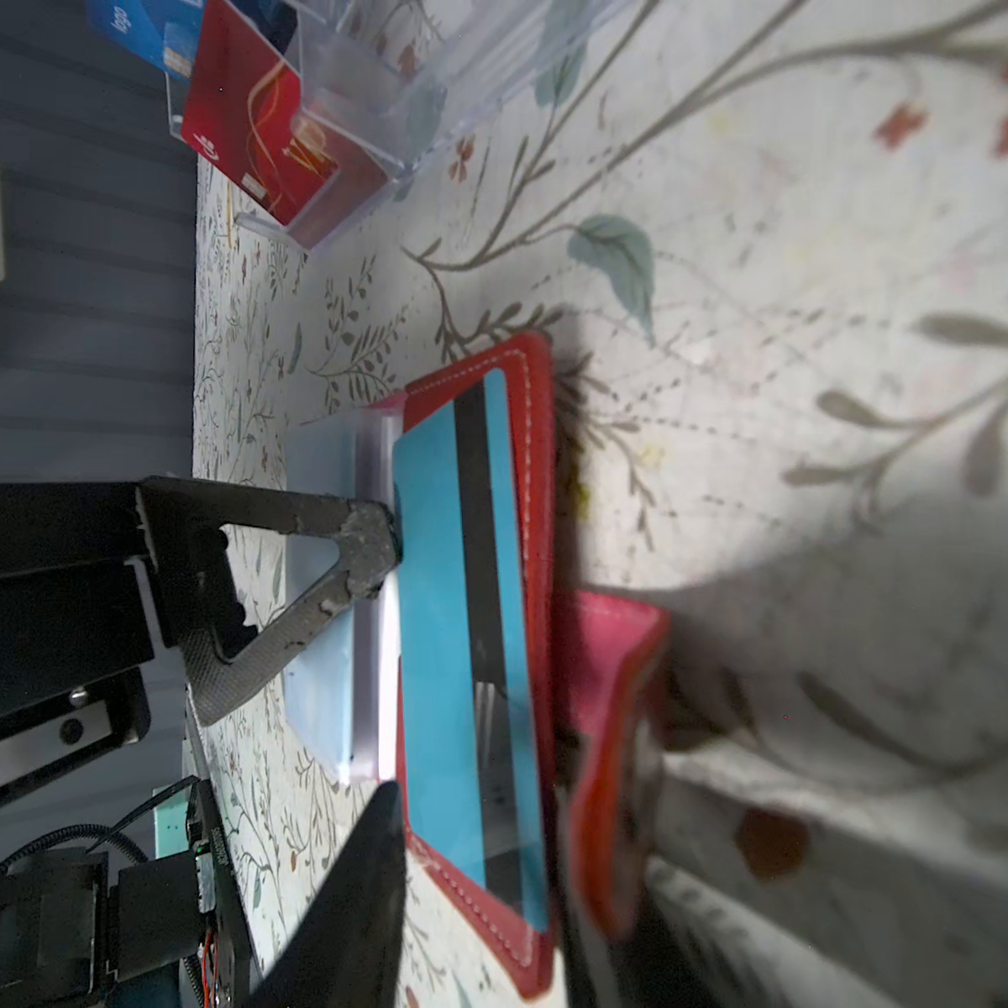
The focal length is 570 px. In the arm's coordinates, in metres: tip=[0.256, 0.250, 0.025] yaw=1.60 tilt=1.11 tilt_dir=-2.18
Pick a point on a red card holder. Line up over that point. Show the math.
Red card holder: at (522, 947)
Going straight down, the gripper lands at: (507, 805)
Gap right in the image: about 0.001 m
Gap up in the image: about -0.021 m
Image right, in the arm's axes = (cos(yaw), sin(yaw)) = (cos(1.60), sin(1.60)) = (-0.029, 1.000)
Image up, in the arm's axes = (-sin(yaw), cos(yaw)) = (-1.000, -0.029)
Move = gap right * image right + gap up * image up = 0.001 * (-0.029, 1.000) + (-0.021) * (-1.000, -0.029) = (0.021, 0.002) m
Target = tip + move = (0.256, 0.250) + (0.021, 0.002) = (0.277, 0.252) m
Distance to move = sqrt(0.021^2 + 0.002^2) = 0.021 m
Lined up before moving (within 0.02 m)? 0.021 >= 0.02, so no
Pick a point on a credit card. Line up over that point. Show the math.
Credit card: at (459, 575)
Going straight down, the gripper lands at: (507, 805)
Gap right in the image: about -0.015 m
Gap up in the image: about 0.036 m
Image right, in the arm's axes = (cos(yaw), sin(yaw)) = (cos(1.60), sin(1.60)) = (-0.029, 1.000)
Image up, in the arm's axes = (-sin(yaw), cos(yaw)) = (-1.000, -0.029)
Move = gap right * image right + gap up * image up = -0.015 * (-0.029, 1.000) + 0.036 * (-1.000, -0.029) = (-0.036, -0.016) m
Target = tip + move = (0.256, 0.250) + (-0.036, -0.016) = (0.220, 0.234) m
Distance to move = sqrt((-0.036)^2 + (-0.016)^2) = 0.039 m
Lined up before moving (within 0.02 m)? 0.039 >= 0.02, so no
